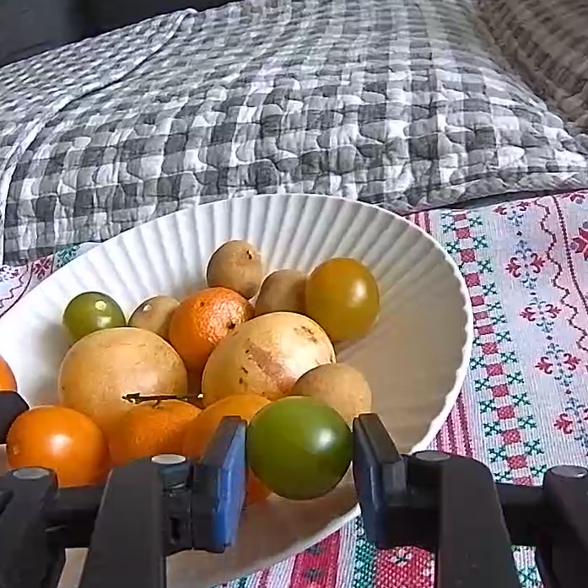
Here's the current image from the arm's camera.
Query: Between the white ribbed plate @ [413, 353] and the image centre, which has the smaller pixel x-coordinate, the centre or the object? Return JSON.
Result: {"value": "the centre"}
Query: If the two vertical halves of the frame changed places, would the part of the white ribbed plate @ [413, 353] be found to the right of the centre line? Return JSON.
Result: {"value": "no"}
